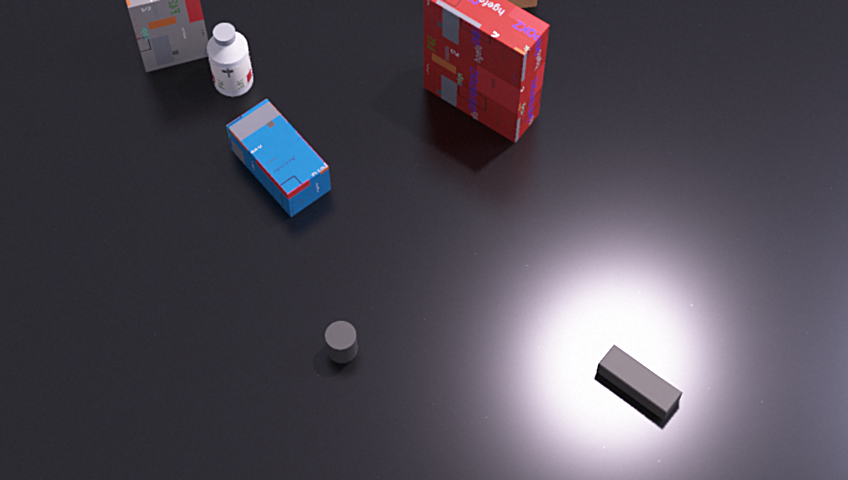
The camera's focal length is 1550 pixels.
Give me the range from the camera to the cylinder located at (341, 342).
1.98 metres.
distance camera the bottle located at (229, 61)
2.14 metres.
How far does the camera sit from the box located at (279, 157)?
2.09 metres.
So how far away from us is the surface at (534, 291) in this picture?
2.07 metres.
